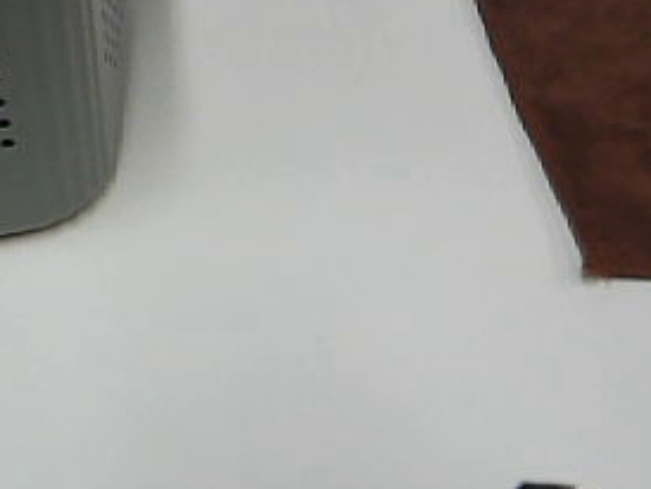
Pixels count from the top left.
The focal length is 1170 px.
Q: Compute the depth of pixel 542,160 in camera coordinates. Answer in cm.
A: 51.8 centimeters
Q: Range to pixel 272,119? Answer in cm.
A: 53.3 centimeters
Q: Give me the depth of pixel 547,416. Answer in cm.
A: 43.2 centimeters
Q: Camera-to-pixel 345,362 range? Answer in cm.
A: 44.4 centimeters
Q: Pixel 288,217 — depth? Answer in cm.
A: 49.3 centimeters
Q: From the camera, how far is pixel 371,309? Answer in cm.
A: 46.2 centimeters
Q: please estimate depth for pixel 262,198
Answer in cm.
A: 50.0 centimeters
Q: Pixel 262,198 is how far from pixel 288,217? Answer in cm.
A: 1.6 centimeters
